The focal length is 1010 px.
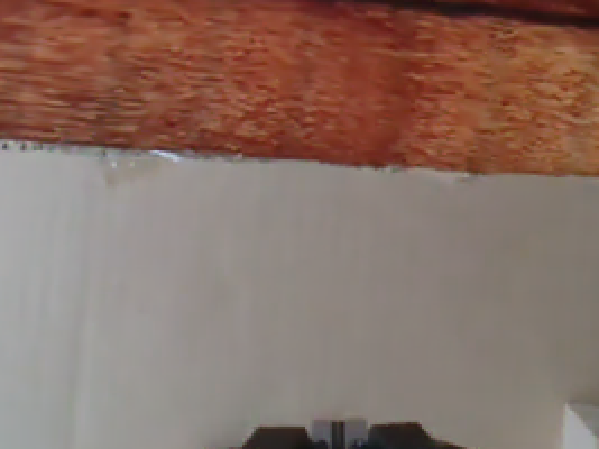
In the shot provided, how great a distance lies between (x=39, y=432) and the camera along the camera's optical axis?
0.420 metres

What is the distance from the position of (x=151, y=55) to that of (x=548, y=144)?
168 mm

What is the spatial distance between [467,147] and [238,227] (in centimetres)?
9.9

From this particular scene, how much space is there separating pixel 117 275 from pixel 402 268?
115mm

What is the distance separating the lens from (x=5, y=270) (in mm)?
419

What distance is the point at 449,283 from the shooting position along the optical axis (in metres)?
0.408

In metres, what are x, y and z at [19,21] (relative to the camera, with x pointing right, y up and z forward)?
(-0.115, 0.084, 0.421)

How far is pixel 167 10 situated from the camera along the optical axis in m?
0.417

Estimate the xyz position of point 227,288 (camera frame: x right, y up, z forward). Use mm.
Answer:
(-29, -26, 414)

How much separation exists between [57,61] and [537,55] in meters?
0.198

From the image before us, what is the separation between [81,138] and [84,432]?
118 millimetres

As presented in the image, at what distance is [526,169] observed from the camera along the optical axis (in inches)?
16.18

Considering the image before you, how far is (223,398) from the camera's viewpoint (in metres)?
0.415

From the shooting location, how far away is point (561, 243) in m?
0.406

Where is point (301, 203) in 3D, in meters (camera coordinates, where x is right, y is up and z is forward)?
(0.001, 0.009, 0.412)

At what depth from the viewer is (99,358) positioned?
0.417 metres

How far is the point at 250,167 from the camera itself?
16.28 inches

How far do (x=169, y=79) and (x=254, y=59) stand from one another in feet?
0.118
